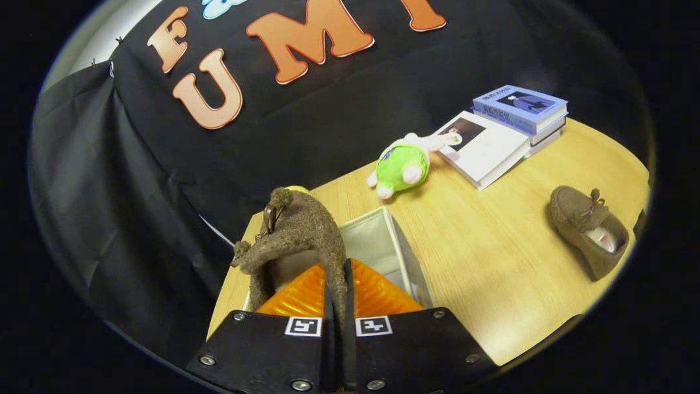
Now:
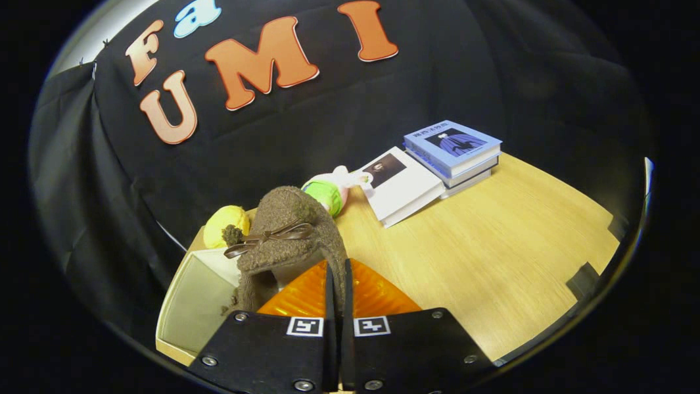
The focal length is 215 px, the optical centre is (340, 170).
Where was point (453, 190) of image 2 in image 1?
[534, 149]
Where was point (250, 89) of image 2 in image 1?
[302, 60]
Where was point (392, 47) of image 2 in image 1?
[439, 18]
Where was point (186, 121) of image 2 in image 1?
[229, 101]
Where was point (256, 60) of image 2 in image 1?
[305, 31]
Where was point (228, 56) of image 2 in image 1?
[273, 29]
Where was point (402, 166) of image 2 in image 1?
[480, 127]
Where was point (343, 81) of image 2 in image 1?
[398, 50]
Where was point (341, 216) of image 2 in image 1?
[426, 183]
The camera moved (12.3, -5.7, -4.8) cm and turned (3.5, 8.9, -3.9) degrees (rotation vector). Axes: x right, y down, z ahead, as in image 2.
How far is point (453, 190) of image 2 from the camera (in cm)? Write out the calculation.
In image 1: (534, 149)
Lens distortion: too large to triangulate
Depth by eye ≈ 45.1 cm
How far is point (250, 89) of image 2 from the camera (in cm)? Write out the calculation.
In image 1: (302, 60)
Lens distortion: too large to triangulate
Depth by eye ≈ 66.8 cm
